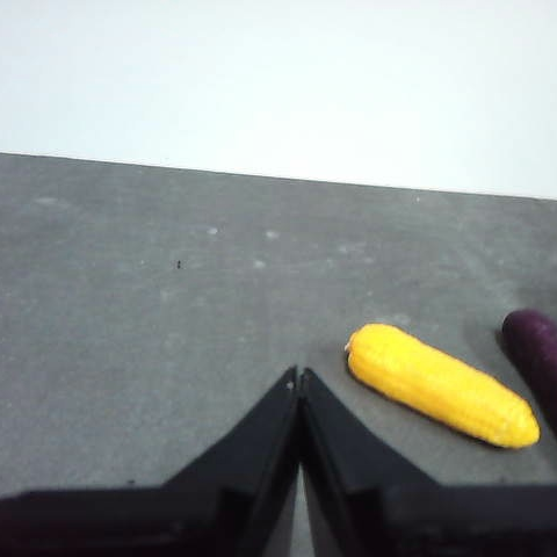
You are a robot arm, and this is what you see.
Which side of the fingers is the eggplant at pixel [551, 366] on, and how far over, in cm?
18.0 cm to the right to line up with the eggplant at pixel [551, 366].
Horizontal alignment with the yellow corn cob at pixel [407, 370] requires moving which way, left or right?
Right, as far as I can tell.
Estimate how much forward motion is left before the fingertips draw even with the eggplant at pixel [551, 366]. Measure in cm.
21.6 cm.
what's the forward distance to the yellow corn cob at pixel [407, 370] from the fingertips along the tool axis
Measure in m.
The yellow corn cob at pixel [407, 370]: 0.192 m.
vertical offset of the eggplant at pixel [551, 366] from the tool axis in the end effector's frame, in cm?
The up/down offset of the eggplant at pixel [551, 366] from the tool axis, in gripper coordinates, is 11.8 cm down.
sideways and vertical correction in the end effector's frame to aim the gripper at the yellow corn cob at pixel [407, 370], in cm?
The in-plane displacement from the gripper axis to the yellow corn cob at pixel [407, 370] amounts to 7.2 cm to the right and 10.8 cm down.
